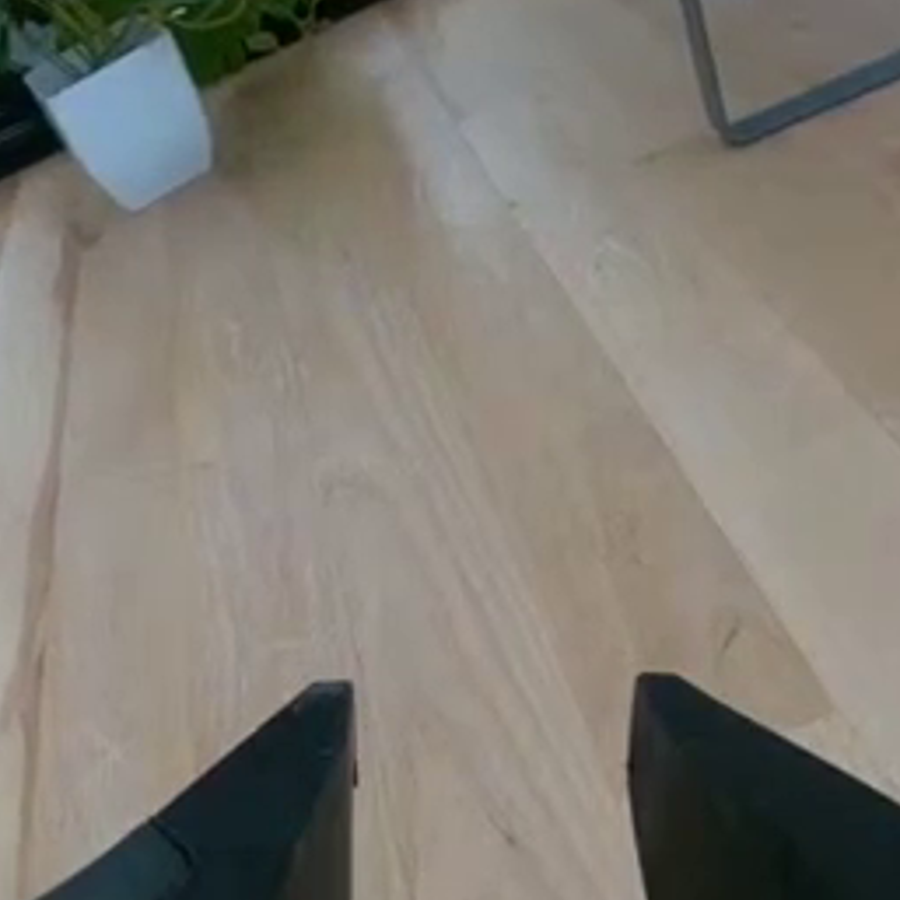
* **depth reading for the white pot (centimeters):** 52.8
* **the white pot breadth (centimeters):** 6.3
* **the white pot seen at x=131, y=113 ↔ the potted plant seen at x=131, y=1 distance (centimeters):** 4.8
